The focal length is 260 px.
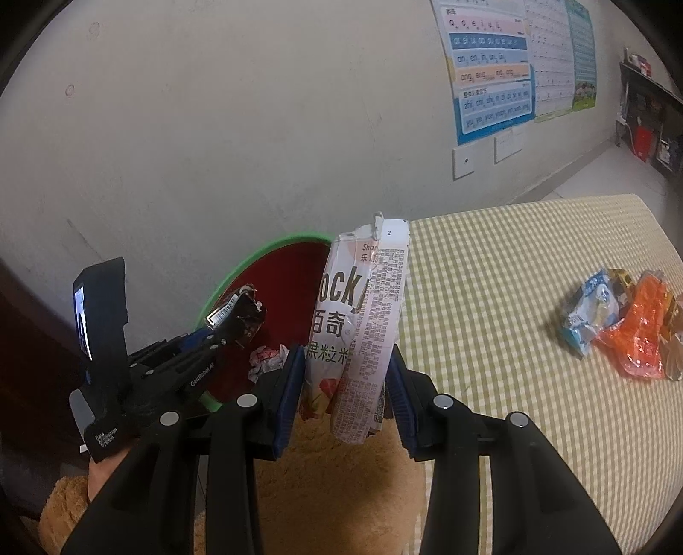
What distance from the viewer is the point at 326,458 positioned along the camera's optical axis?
0.144 m

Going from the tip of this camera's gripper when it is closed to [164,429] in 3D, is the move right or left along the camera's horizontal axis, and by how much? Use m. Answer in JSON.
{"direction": "left", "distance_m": 0.055}

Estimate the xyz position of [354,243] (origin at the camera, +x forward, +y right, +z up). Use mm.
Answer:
(110, 5, 19)

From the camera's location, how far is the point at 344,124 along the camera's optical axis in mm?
408

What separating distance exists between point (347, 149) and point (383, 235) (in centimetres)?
41.3

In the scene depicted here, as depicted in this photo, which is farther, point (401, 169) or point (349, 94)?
point (401, 169)

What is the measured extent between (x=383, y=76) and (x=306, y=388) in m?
0.507

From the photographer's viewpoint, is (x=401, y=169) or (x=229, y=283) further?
(x=401, y=169)

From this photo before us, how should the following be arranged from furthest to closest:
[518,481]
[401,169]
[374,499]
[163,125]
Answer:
[401,169] > [163,125] > [374,499] > [518,481]

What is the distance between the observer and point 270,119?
0.352m

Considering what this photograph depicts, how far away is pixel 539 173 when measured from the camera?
744 millimetres

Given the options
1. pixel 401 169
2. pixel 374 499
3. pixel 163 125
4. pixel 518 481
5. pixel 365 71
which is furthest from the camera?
pixel 401 169

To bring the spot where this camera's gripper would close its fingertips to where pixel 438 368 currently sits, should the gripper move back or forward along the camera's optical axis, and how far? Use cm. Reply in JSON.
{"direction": "forward", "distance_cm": 9.4}

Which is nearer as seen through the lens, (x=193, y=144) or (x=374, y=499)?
(x=374, y=499)

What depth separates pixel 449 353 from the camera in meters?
0.229

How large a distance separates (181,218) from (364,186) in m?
0.366

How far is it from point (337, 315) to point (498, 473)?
0.083 metres

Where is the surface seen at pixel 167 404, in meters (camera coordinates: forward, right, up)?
(0.119, -0.102, -0.068)

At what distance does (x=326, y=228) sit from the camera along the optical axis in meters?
0.552

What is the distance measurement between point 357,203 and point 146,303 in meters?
0.523

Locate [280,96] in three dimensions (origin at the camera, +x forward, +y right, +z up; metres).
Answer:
(0.329, -0.098, 0.308)

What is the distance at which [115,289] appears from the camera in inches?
4.11

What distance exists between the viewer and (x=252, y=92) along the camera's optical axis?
1.005 ft

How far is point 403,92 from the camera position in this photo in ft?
1.297

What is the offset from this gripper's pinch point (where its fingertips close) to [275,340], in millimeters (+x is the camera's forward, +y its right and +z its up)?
(305, -113, -51)

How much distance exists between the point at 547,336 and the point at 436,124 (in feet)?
1.606

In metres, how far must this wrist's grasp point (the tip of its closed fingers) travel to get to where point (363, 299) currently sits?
0.043
